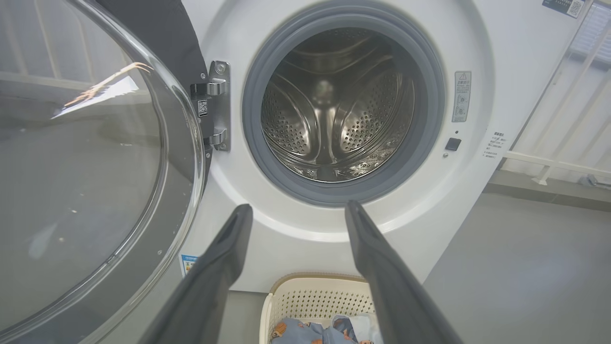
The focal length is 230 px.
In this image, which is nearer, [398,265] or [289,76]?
[398,265]

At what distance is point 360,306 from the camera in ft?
1.709

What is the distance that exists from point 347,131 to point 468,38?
415 mm

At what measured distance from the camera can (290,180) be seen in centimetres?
42.7

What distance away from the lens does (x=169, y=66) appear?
0.222m

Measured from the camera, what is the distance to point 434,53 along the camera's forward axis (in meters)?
0.326

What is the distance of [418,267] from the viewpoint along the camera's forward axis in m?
0.524

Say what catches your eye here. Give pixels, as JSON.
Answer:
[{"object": "door", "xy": [85, 167]}]

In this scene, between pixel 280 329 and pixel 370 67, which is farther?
pixel 370 67

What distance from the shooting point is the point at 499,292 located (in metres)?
0.678

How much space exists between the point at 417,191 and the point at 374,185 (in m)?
0.083

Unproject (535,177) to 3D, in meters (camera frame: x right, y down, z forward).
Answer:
(1.278, 0.076, 1.255)

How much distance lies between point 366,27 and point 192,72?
224mm

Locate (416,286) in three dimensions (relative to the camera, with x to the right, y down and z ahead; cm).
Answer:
(3.0, 3.4, 6.4)

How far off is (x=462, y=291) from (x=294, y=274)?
529 mm

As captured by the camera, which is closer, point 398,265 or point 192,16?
point 398,265

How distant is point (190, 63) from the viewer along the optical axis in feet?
0.833

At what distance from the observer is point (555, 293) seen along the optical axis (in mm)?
695
